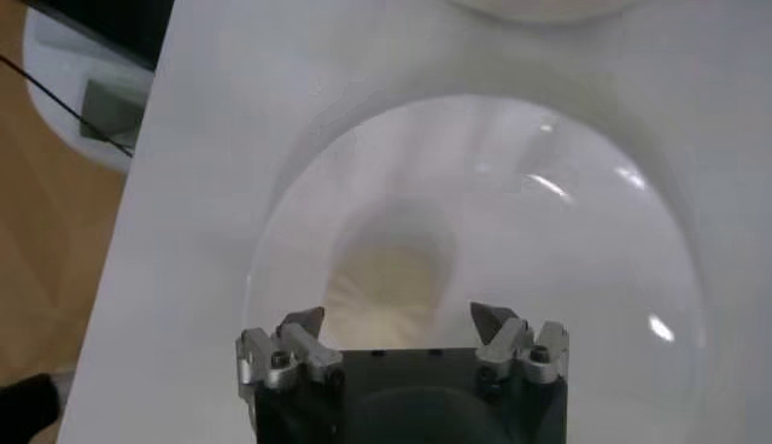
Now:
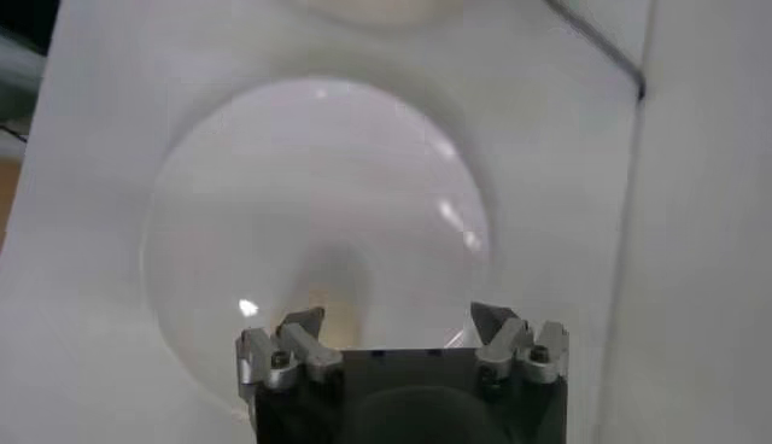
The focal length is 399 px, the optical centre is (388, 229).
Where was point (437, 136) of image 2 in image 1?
[626, 170]
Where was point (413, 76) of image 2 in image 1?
[586, 88]
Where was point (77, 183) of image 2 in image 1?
[177, 220]
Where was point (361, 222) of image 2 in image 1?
[514, 281]
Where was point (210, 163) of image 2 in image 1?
[330, 201]
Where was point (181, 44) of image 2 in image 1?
[299, 52]
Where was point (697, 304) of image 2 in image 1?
out of view
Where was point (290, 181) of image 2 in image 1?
[425, 224]
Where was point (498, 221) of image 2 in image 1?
[703, 286]
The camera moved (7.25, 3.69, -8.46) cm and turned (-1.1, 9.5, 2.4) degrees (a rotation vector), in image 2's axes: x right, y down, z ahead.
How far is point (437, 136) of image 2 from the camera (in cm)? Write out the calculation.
In image 1: (626, 170)
Lens distortion: small
With the camera's turn undone = (626, 170) rotated by (1.1, -9.5, -2.4) degrees = (542, 159)
Shift in x = 542 - 437 = 105 px
Pixels from centre = 542 - 388 = 154 px
Depth = (focal length * move right - pixels from centre * move ahead) / shift = (399 * 7.25 - 154 * (-8.46)) / 105 = (2892.75 - (-1302.84)) / 105 = 4195.59 / 105 = 40.0 cm
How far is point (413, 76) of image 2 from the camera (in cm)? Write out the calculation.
In image 1: (586, 88)
Lens distortion: small
With the camera's turn undone = (586, 88) rotated by (1.1, -9.5, -2.4) degrees = (505, 82)
Shift in x = 505 - 413 = 92 px
Pixels from centre = 505 - 388 = 117 px
Depth = (focal length * move right - pixels from centre * move ahead) / shift = (399 * 7.25 - 117 * (-8.46)) / 92 = (2892.75 - (-989.82)) / 92 = 3882.57 / 92 = 42.2 cm
